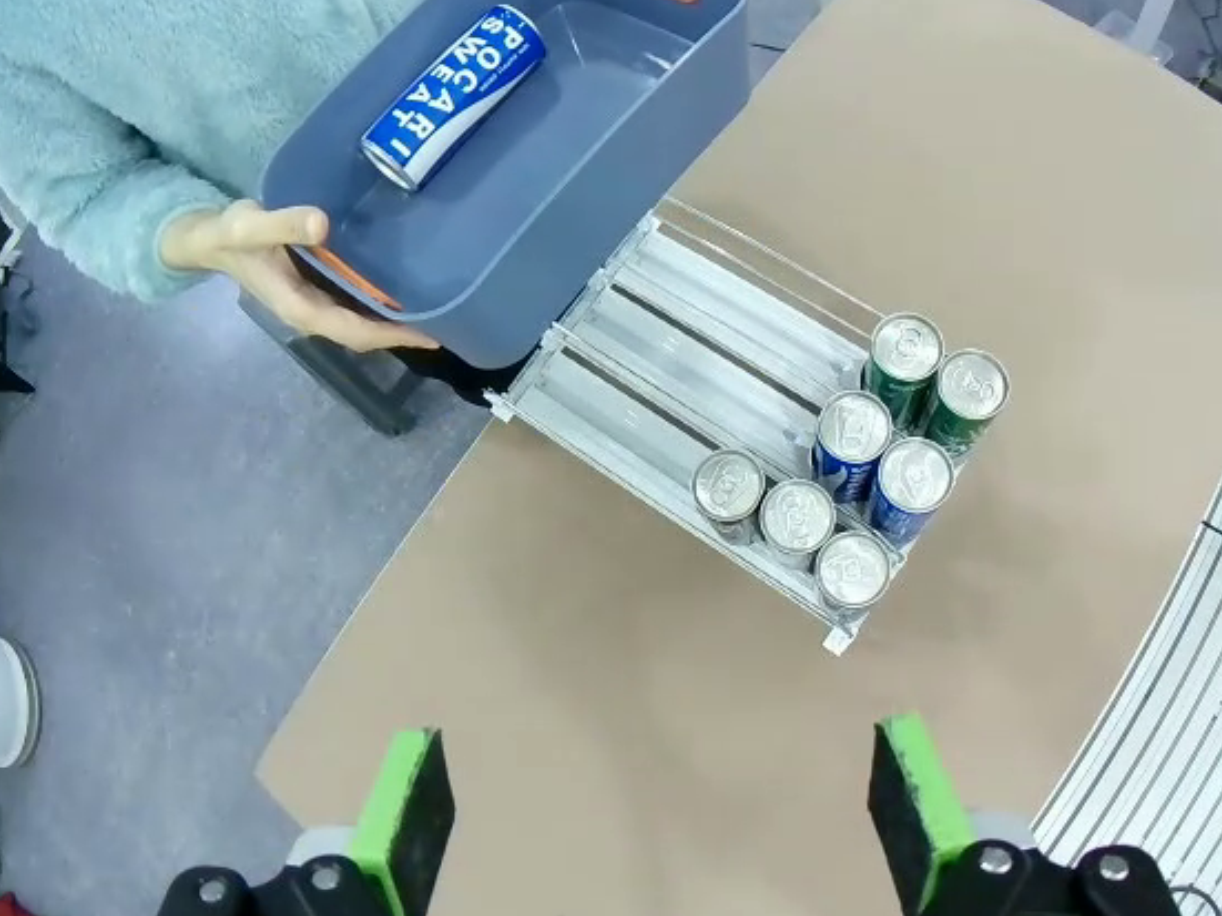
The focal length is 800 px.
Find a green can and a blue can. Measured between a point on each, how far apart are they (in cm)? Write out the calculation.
Green can: pixel (908, 344), depth ≈ 53.4 cm
Blue can: pixel (477, 72), depth ≈ 45.2 cm
Gap across the image ≈ 33.3 cm
Depth gap = 53.4 − 45.2 = 8.2 cm
Distance = √(gap across the image² + depth gap²) = √(33.3² + 8.2²) = 34.3 cm
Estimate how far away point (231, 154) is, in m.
0.524
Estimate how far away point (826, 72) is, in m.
0.756
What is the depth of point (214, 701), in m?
1.666
